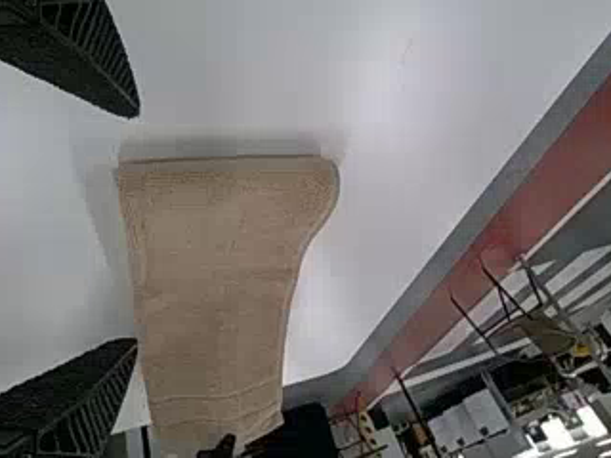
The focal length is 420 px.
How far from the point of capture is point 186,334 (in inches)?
19.24

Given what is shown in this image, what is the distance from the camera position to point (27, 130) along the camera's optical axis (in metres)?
0.27

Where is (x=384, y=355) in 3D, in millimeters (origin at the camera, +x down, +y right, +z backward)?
(1380, 861, -4492)

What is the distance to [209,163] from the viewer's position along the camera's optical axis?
0.34m

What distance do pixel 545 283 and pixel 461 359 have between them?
7.390ft

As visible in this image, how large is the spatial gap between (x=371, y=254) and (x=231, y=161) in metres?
0.28

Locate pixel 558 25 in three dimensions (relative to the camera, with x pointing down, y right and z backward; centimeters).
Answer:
(-17.2, 21.4, -34.5)

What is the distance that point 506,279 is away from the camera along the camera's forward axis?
149.14 inches

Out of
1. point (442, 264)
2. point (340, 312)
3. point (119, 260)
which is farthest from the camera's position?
point (442, 264)

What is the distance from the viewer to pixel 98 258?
38.8 cm

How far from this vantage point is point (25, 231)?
1.089 feet

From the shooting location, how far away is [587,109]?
6.683 ft

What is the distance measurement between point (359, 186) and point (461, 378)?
7951mm

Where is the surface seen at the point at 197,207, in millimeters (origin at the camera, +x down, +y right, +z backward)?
(-19, -94, -359)

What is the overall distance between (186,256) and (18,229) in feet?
0.46

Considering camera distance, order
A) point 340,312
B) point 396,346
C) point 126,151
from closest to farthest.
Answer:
1. point 126,151
2. point 340,312
3. point 396,346

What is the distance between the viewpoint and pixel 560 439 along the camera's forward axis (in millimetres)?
7345

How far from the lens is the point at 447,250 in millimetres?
2836

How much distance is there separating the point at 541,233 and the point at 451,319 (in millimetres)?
1428

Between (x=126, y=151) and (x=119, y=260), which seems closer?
(x=126, y=151)

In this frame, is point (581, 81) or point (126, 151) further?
point (581, 81)

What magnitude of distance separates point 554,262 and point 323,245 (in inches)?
164.35

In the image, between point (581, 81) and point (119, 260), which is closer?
point (119, 260)
